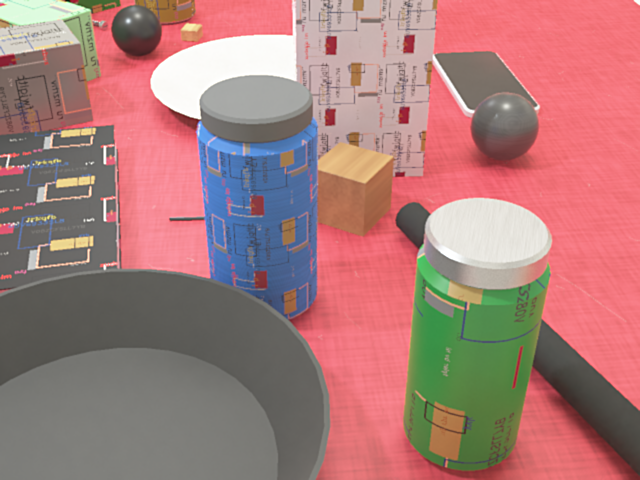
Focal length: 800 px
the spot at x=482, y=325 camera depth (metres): 0.361
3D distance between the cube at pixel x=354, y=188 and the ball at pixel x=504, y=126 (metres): 0.160
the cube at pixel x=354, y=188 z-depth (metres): 0.584
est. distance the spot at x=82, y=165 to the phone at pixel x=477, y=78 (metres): 0.413
